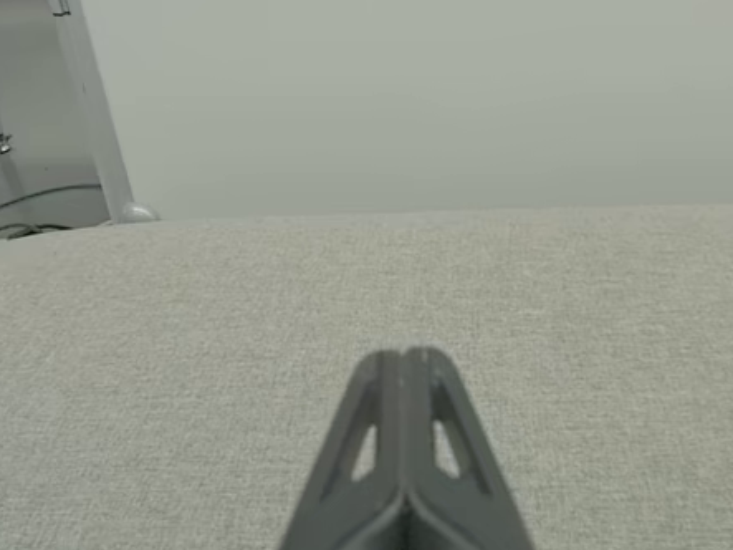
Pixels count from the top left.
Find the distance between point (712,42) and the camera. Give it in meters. 0.608 metres
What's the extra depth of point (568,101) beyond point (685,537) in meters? 0.398 metres
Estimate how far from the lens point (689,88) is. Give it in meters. 0.629 metres
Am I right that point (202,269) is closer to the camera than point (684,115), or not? Yes
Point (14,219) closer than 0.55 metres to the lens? No
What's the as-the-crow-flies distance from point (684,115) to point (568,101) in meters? 0.090 metres
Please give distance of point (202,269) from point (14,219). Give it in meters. 1.039 metres
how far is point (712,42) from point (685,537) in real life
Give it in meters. 0.465 metres
